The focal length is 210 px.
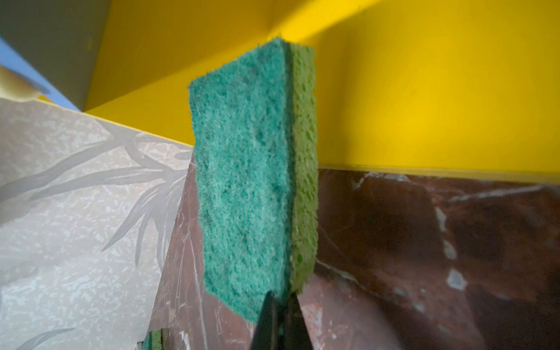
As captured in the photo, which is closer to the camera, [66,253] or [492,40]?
[492,40]

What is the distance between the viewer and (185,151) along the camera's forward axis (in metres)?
0.491

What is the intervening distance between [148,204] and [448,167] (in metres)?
0.530

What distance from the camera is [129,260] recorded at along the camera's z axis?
46.8 cm

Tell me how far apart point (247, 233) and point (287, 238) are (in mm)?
24

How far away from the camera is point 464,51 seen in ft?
0.262

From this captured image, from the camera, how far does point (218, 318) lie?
0.210 metres

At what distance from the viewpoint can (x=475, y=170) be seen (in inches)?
2.84

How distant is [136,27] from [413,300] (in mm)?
233

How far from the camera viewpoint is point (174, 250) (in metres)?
0.403

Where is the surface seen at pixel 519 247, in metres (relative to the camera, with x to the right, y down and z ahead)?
(0.075, 0.021, 0.067)

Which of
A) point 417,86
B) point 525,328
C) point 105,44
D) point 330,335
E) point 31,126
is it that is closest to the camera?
point 525,328

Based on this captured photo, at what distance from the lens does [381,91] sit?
0.341ft

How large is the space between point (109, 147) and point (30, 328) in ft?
1.162

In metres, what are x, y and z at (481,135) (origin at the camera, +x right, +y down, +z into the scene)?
(0.066, -0.012, 0.071)

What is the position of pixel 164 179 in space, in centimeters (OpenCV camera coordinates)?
(-25.9, 0.9, 47.7)

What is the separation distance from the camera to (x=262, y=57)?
83 millimetres

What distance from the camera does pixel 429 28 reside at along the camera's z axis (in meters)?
0.091

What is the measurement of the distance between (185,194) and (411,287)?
1.326 feet

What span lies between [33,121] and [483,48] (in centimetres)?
56.3

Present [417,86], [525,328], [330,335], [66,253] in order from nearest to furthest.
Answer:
[525,328] → [417,86] → [330,335] → [66,253]

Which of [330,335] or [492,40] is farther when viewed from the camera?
[330,335]
